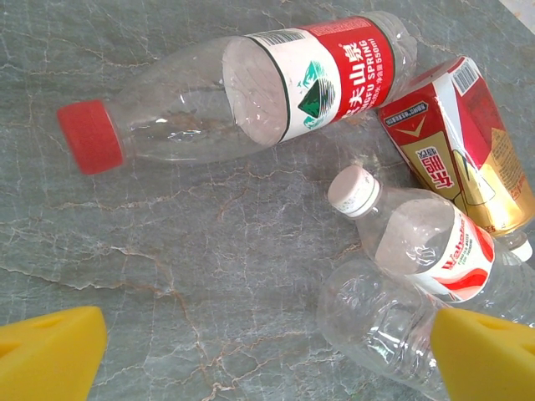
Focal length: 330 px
<question>Which is smaller in real life, the bottle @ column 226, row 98 or the white cap @ column 354, row 190?</question>
<answer>white cap</answer>
<question>Ignoring horizontal offset, is the white cap @ column 354, row 190 down or up from the bottle in the frame?</question>
<answer>down</answer>
<question>Find the red cap @ column 86, row 125 in the image. Is the white cap @ column 354, row 190 to the right or left of it?</question>
<answer>right</answer>
<question>To be at the white cap @ column 354, row 190, must the red cap @ column 86, row 125 go farther from the camera or closer to it?</question>
<answer>farther</answer>
<question>Taking the bottle as the fixed target, in which direction, right or left, must the red cap @ column 86, row 125 travel within the frame?</question>
<answer>right</answer>
